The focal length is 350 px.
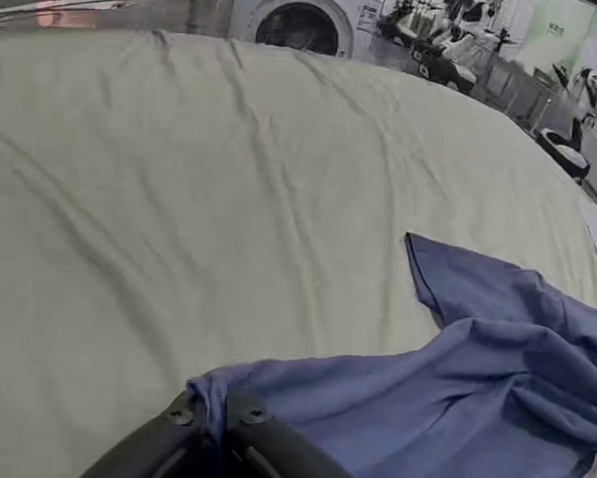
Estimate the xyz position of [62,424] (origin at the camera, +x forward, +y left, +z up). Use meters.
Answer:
(0.135, 0.116, -0.099)

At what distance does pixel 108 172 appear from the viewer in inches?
10.72

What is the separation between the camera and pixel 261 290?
0.246 m

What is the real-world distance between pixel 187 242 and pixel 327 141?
25.8cm

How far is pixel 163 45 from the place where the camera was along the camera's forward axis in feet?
1.883

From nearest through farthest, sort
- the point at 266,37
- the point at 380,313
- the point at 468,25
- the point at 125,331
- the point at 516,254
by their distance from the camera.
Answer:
the point at 125,331, the point at 380,313, the point at 516,254, the point at 266,37, the point at 468,25

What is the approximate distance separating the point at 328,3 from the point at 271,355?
4.560 ft

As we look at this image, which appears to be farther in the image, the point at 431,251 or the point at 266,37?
the point at 266,37

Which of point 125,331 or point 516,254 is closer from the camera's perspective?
point 125,331

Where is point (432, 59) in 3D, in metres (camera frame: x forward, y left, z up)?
(3.837, -1.760, 2.144)

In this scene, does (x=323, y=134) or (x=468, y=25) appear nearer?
(x=323, y=134)

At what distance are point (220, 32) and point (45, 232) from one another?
1258mm

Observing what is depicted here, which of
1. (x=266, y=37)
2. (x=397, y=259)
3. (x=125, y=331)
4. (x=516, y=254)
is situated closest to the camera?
(x=125, y=331)

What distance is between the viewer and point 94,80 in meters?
0.391

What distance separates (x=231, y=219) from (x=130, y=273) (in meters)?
0.099

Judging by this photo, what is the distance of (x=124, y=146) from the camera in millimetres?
306

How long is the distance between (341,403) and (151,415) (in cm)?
10.0

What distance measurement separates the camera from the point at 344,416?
0.536 feet

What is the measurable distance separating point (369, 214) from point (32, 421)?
0.331m

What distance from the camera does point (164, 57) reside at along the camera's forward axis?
51.9 centimetres

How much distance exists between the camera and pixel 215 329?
0.212 metres

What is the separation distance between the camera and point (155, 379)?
0.573 feet

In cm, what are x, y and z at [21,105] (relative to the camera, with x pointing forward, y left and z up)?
(30.2, 31.9, 16.5)
